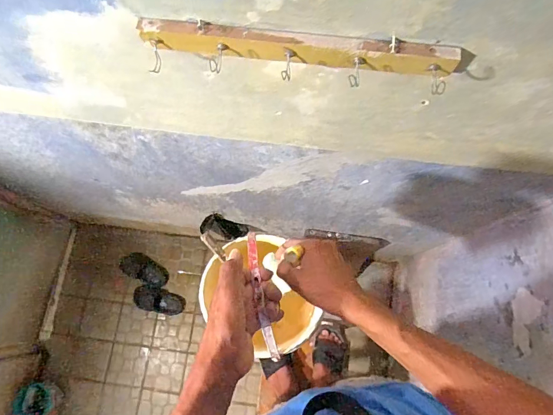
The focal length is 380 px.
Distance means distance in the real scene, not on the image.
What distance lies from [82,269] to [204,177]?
4.628 ft

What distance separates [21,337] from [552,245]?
2.220 m

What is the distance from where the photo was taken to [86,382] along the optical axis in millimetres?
2000

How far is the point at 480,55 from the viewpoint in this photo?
46.1cm

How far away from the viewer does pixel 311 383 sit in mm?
1272

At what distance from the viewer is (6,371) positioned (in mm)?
1834

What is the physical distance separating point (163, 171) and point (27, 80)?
427mm

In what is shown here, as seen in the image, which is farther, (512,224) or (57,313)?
(57,313)

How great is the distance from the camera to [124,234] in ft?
6.991

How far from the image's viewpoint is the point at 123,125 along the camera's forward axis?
800 mm

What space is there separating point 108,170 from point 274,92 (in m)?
0.771

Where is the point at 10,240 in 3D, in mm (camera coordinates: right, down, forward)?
(-1226, 153, 1748)

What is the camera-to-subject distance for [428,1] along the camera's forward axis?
0.392 meters

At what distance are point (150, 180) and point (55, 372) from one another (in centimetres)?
145.7

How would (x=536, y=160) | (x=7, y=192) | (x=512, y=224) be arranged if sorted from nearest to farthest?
1. (x=536, y=160)
2. (x=512, y=224)
3. (x=7, y=192)

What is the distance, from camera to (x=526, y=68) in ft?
1.536

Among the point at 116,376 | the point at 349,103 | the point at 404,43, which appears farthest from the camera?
the point at 116,376

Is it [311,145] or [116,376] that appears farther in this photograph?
[116,376]

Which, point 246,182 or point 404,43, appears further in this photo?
point 246,182

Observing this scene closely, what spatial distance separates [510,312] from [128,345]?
184.8 centimetres

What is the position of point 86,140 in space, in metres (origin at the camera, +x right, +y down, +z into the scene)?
(-0.453, -0.161, 0.905)

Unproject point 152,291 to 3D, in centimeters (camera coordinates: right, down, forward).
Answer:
(-69.1, 46.9, 211.6)

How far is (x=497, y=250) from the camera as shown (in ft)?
3.524
